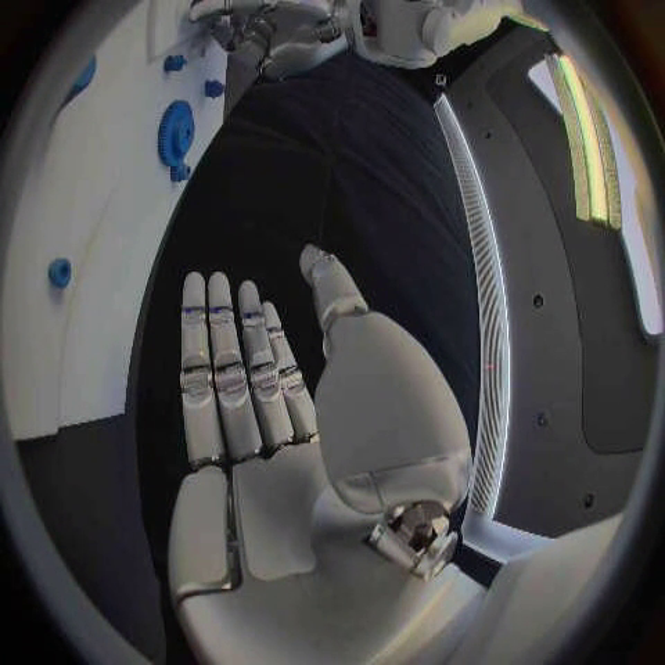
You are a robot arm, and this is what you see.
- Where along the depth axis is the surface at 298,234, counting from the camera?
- That's 60.6 cm.
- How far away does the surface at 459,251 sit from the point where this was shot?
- That's 105.2 cm.
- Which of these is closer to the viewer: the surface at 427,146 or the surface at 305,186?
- Pretty sure it's the surface at 305,186.
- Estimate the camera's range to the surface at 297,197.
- 61.9 cm, roughly.
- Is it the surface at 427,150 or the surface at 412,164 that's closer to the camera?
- It's the surface at 412,164.
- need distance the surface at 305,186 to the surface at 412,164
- The distance is about 86.8 cm.
